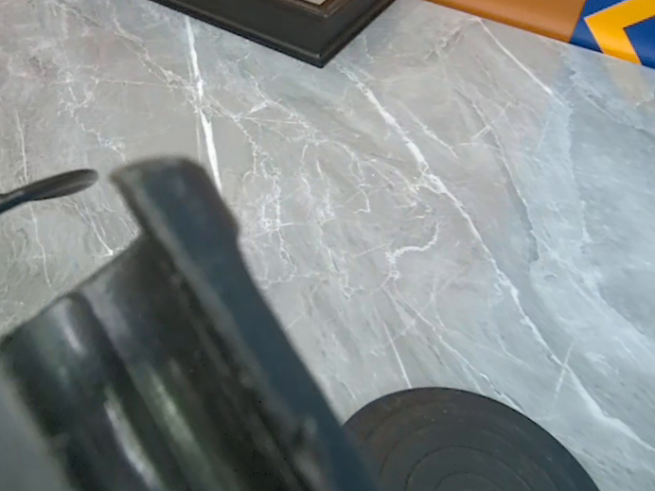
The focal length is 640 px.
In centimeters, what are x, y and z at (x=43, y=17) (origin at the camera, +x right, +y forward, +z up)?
(-23.4, 47.9, 17.5)

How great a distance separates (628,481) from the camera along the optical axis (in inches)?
11.58

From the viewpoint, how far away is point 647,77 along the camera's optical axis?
505 mm

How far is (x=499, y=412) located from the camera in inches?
11.07

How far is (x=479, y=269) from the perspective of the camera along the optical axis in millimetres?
360

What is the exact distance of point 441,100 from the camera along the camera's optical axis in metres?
0.46

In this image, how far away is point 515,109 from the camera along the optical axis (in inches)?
18.14

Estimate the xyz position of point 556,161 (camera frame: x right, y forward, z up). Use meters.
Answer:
(0.135, 0.428, 0.050)

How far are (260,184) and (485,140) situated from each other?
0.495ft

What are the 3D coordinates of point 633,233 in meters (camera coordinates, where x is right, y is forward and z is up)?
(0.162, 0.393, 0.008)

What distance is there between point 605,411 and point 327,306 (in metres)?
0.13

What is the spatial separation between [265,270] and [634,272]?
192mm

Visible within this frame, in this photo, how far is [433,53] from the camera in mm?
498

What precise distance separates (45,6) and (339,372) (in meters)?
0.39

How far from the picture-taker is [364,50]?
49.2 cm

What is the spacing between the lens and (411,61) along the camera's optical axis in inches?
19.17

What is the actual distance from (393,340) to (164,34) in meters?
0.30

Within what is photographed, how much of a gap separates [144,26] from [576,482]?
0.41 metres
